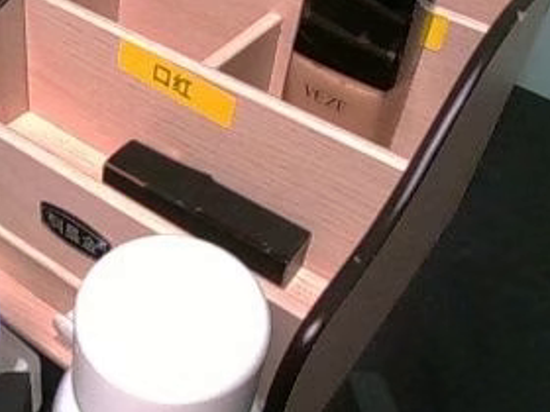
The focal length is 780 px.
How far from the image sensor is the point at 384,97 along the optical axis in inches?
10.45

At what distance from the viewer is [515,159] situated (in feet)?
1.387

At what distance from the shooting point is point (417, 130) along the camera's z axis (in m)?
0.294

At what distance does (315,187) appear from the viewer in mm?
258

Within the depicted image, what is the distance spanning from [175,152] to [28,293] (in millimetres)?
83

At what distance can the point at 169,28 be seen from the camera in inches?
13.19

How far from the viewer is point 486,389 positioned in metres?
0.314

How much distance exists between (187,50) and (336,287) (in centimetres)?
16.4

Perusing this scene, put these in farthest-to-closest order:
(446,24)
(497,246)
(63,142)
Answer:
(497,246) > (63,142) > (446,24)

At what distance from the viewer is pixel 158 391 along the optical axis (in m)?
0.127

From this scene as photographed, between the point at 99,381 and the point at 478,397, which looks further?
the point at 478,397

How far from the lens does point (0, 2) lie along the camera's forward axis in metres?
0.274

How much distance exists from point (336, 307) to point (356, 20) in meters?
0.098

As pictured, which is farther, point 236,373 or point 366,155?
point 366,155

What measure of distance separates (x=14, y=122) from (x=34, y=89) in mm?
17

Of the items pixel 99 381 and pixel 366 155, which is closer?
pixel 99 381

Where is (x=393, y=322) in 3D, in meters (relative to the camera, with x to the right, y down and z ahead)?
(0.047, 0.047, 0.330)

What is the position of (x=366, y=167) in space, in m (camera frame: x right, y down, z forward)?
(0.027, -0.012, 0.244)

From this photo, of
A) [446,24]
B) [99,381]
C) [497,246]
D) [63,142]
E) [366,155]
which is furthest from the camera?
[497,246]

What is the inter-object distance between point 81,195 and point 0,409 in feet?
0.310

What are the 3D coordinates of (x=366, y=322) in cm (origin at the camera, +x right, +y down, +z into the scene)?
(3.1, 4.0, 28.0)

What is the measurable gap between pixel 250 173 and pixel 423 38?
0.245ft

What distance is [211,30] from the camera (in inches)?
12.75
